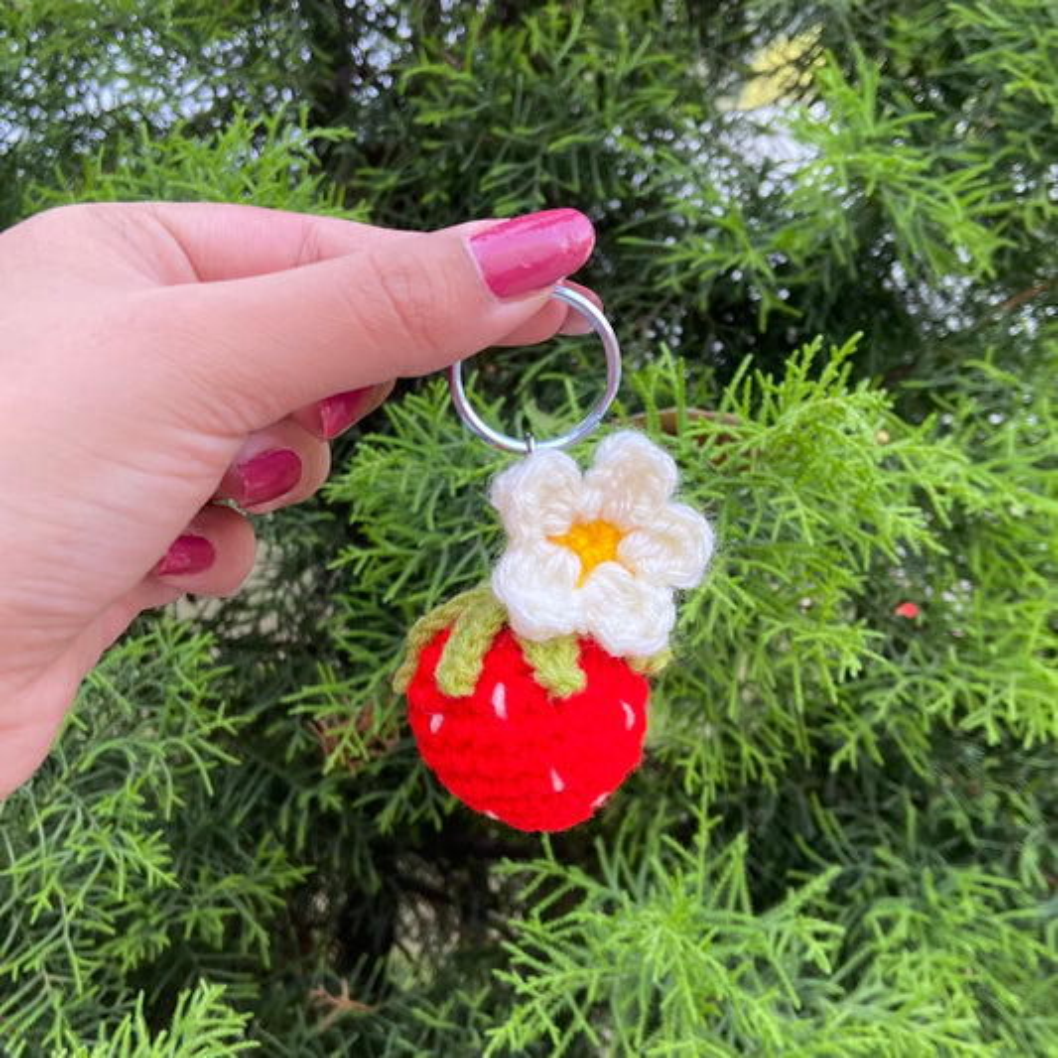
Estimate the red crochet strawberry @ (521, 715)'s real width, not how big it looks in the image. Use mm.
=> about 43 mm
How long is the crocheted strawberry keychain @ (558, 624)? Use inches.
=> about 3.5 in
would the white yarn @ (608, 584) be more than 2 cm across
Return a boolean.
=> true
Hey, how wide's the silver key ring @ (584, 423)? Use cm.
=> about 3.0 cm
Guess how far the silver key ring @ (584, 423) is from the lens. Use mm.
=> about 273 mm
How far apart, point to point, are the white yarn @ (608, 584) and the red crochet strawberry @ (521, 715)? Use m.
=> about 0.027 m
